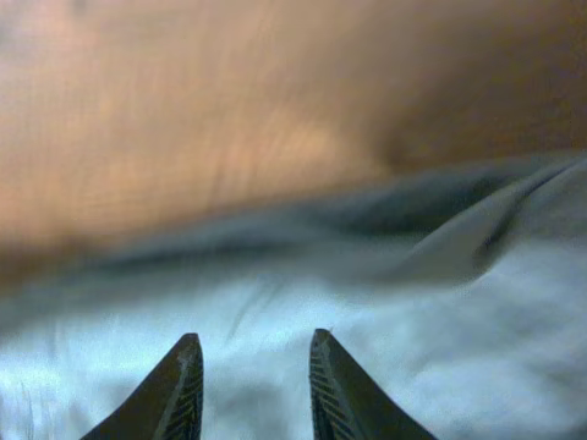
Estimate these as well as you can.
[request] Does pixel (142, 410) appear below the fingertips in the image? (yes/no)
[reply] yes
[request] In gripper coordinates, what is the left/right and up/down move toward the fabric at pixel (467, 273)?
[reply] right 98mm; down 28mm
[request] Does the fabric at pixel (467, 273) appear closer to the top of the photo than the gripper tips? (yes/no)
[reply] yes
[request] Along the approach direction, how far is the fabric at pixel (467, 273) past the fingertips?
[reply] 84mm
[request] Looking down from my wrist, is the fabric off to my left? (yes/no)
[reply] no
